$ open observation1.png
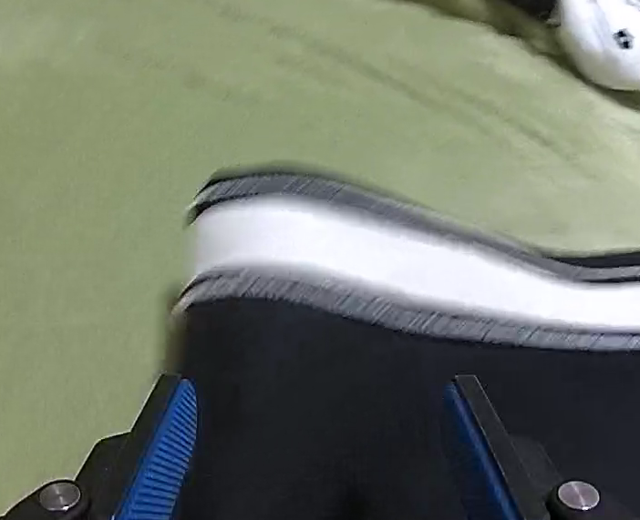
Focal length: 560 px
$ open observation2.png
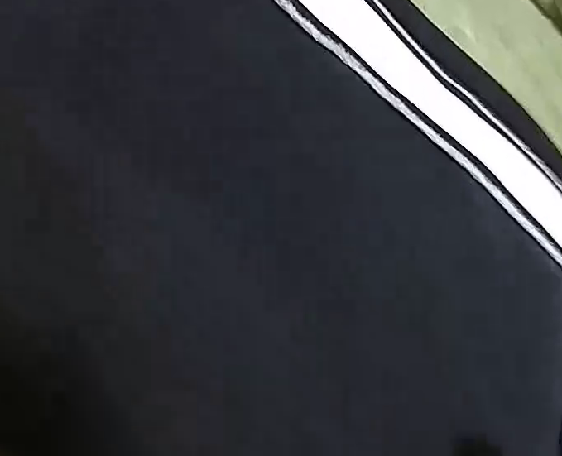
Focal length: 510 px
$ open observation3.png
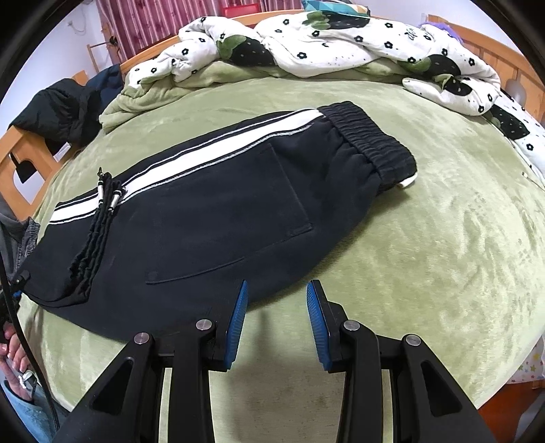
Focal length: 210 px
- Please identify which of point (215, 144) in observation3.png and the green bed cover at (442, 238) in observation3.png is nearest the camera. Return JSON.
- {"result": "green bed cover at (442, 238) in observation3.png"}
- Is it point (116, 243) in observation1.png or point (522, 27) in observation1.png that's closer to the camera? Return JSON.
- {"result": "point (116, 243) in observation1.png"}
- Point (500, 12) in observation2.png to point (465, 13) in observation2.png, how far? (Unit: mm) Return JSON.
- {"result_mm": 85}
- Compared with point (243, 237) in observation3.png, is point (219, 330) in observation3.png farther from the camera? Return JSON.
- {"result": false}
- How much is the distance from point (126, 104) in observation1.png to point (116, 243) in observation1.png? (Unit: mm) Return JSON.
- {"result_mm": 123}
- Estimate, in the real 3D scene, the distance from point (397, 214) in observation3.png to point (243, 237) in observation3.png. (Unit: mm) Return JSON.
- {"result_mm": 160}
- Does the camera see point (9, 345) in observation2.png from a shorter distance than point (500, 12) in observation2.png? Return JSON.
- {"result": true}
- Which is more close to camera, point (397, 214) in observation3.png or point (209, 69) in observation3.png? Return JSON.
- {"result": "point (397, 214) in observation3.png"}
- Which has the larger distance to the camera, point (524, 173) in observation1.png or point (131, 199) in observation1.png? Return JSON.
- {"result": "point (524, 173) in observation1.png"}
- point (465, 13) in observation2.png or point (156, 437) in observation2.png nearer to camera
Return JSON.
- {"result": "point (156, 437) in observation2.png"}
